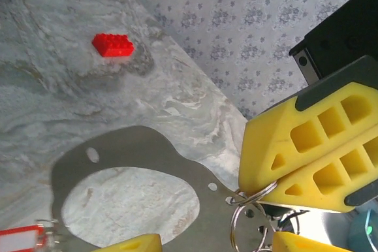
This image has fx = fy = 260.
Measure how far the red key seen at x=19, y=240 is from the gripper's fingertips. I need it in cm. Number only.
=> 21.0
